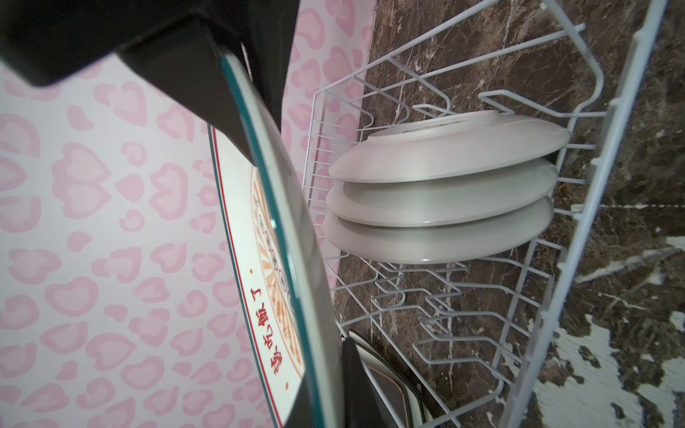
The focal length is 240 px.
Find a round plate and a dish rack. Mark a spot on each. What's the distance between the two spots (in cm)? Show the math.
Round plate: at (474, 197), depth ≈ 14.9 cm
Dish rack: at (331, 137), depth ≈ 56.8 cm
Difference across the image ≈ 18.3 cm
Depth difference = 56.8 − 14.9 = 41.9 cm
Total distance = √(difference across the image² + depth difference²) = √(18.3² + 41.9²) = 45.7 cm
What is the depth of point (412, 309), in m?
0.364
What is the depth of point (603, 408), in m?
0.182
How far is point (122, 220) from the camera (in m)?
0.447
